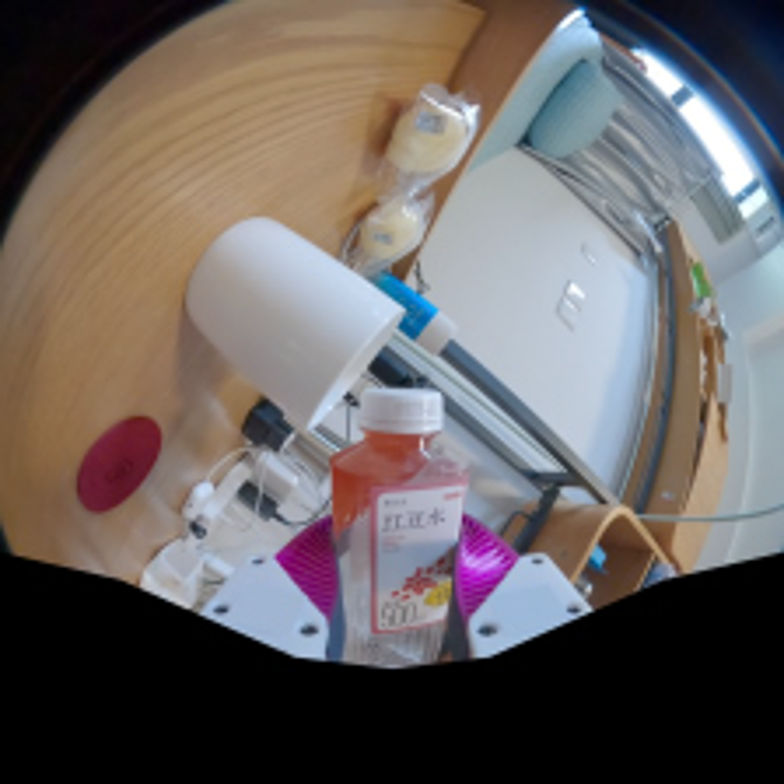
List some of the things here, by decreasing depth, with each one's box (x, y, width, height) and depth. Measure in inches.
1. black power adapter: [242, 399, 52, 53]; 13.0 in
2. plastic wrapped bread: [350, 192, 84, 84]; 8.3 in
3. white cylindrical container: [186, 217, 216, 213]; 4.2 in

